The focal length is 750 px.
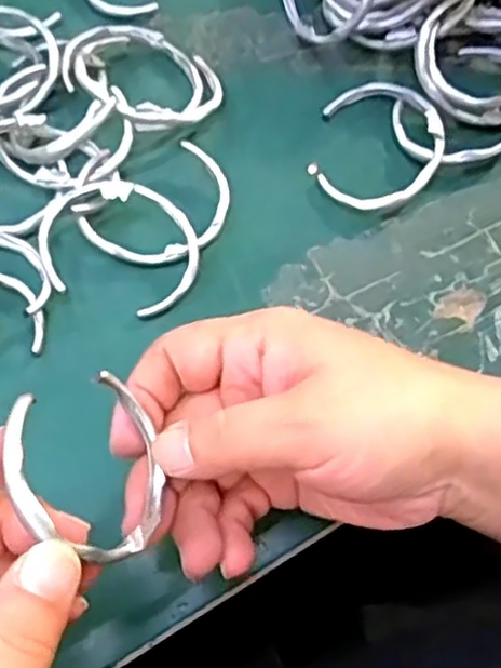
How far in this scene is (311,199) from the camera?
1.127 ft

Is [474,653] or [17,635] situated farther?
[474,653]

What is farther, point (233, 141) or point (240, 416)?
point (233, 141)

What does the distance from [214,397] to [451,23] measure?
0.708 ft

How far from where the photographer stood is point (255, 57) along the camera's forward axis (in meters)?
0.373

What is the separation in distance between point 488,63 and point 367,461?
23.3 cm

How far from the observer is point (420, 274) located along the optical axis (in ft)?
1.079

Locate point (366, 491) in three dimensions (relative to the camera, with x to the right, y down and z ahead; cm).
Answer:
(3.5, 4.8, 22.6)

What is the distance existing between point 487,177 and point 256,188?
105mm

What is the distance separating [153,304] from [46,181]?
7.5 cm

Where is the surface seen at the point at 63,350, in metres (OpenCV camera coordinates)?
(-0.080, 0.007, 0.317)

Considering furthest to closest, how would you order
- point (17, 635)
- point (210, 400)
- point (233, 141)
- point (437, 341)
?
point (233, 141), point (437, 341), point (210, 400), point (17, 635)

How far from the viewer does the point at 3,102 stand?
1.136 feet

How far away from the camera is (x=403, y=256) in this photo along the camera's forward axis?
33.3cm

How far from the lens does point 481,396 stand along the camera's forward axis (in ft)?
0.783

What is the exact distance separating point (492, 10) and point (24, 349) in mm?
261

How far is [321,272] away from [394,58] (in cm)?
12.0

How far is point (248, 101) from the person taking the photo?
363mm

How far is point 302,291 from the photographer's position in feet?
1.070

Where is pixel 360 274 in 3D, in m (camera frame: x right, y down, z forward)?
(0.048, -0.026, 0.330)

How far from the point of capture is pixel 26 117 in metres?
0.340

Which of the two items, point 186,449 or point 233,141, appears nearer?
point 186,449

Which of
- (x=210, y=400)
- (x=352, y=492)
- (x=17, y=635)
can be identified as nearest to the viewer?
(x=17, y=635)
